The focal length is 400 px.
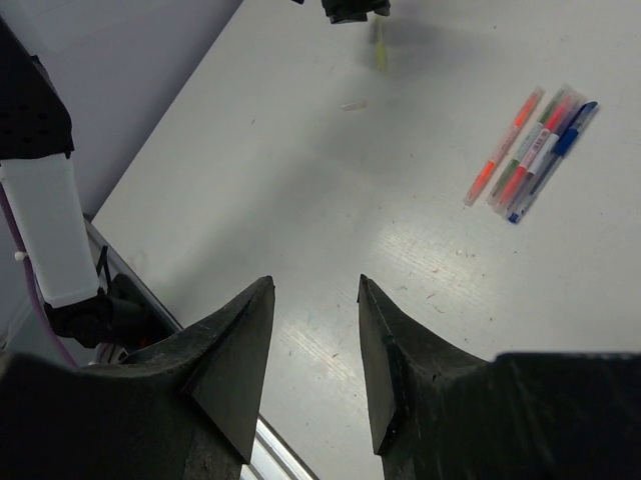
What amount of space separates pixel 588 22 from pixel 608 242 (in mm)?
258

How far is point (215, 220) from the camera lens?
1.940 ft

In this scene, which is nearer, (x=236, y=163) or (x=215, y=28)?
(x=236, y=163)

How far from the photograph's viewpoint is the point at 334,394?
0.428 meters

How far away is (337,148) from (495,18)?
0.837ft

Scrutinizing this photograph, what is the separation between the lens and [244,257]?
54.5 cm

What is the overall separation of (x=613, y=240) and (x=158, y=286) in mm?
580

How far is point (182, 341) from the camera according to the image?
0.279ft

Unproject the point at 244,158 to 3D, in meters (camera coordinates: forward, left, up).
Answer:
(0.607, 0.129, 0.123)

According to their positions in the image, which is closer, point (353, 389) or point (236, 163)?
point (353, 389)

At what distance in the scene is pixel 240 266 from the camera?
0.543 meters

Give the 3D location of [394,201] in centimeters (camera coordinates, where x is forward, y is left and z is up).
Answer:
(47.0, -7.8, 4.4)

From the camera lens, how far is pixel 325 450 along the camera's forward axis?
1.354 ft

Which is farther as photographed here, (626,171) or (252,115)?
(252,115)

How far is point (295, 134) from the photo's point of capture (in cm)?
57.6

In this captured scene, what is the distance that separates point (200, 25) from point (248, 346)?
0.804m

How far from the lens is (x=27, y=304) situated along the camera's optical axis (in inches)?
29.06
